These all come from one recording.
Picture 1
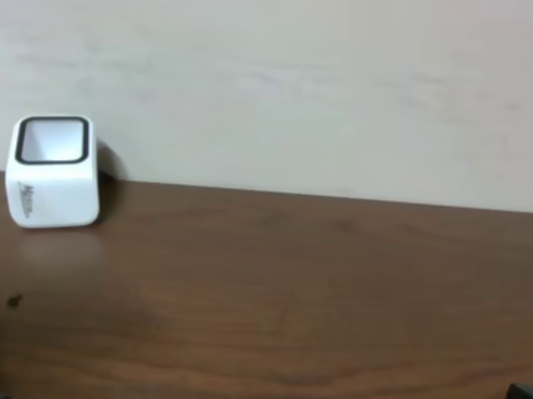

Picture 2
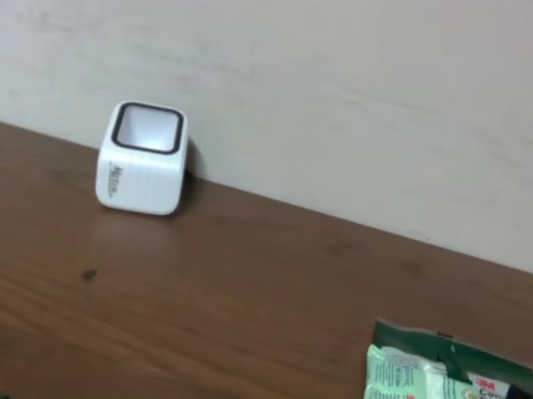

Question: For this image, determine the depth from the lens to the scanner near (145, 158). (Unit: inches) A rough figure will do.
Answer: About 19 inches

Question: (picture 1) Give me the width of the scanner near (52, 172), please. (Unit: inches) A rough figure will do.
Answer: About 3 inches

